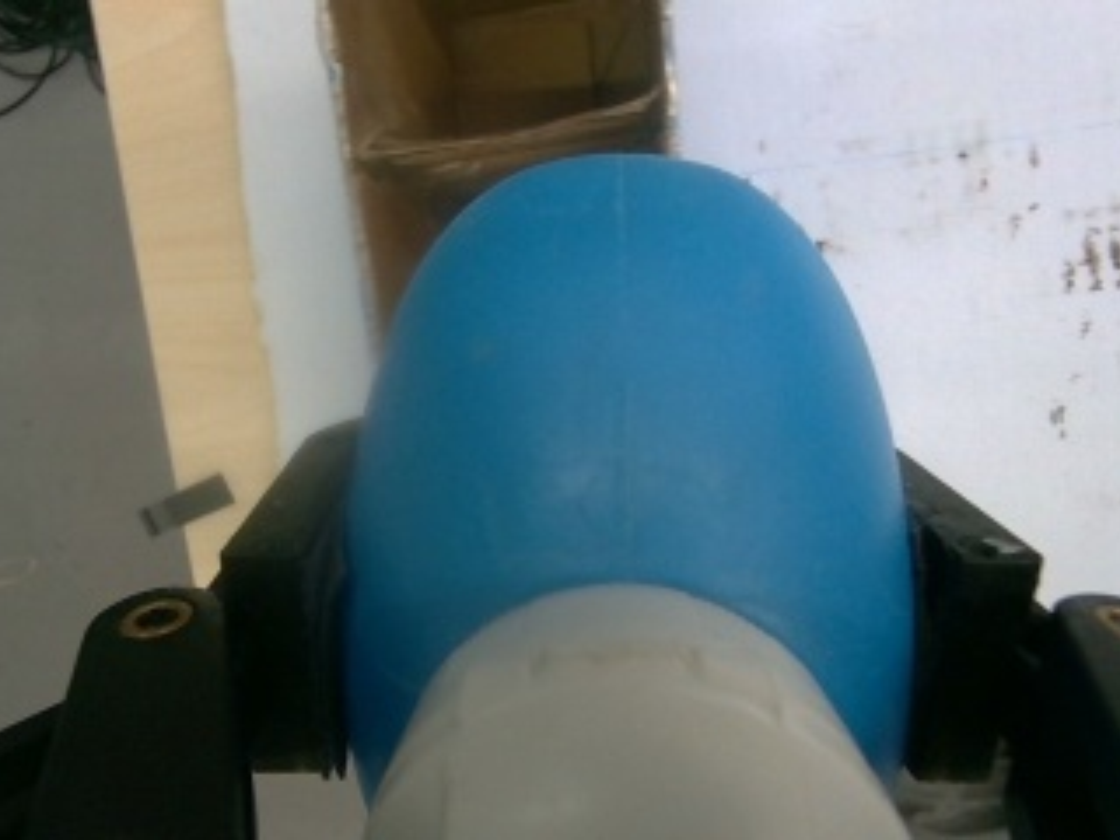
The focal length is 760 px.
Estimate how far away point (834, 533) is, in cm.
7.2
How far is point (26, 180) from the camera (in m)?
1.138
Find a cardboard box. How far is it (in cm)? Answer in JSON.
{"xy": [488, 85], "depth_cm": 38.6}
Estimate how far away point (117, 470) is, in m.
1.191
